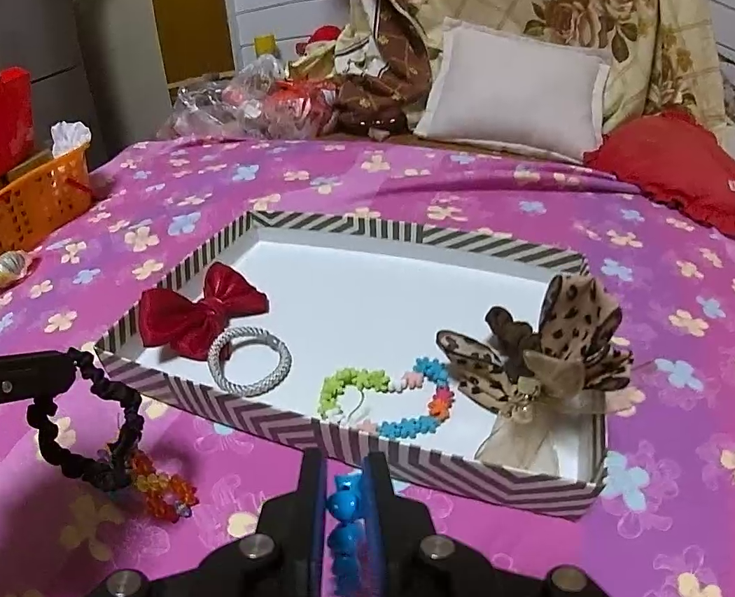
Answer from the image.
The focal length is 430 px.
- The spot at pixel (232, 453) nearer to the lens than the spot at pixel (647, 548)?
- No.
- does the camera sit more than 19 centimetres from the spot at pixel (147, 341)
- Yes.
- How distant is the spot at pixel (477, 201) from the spot at pixel (207, 335)? Roughly is fine. Spell it out.
- Thirty-seven centimetres.
- What's the camera depth reading for the spot at pixel (207, 335)? Roughly is fine. Spell it out.
- Thirty centimetres.
- Along the viewing direction, how far away is the spot at pixel (403, 346)? Roughly is fine. Spell it out.
- Thirty centimetres.
- Next: the spot at pixel (524, 369) or the spot at pixel (477, 201), which is closer to the camera?
- The spot at pixel (524, 369).
- Find the distance between the spot at pixel (524, 369) and the spot at pixel (403, 346). Roughly is fine. Spell it out.
- Nine centimetres.
- Estimate the real-world distance between the spot at pixel (232, 453) and the spot at pixel (147, 341). Roughly is fine. Spell it out.
- Eleven centimetres.
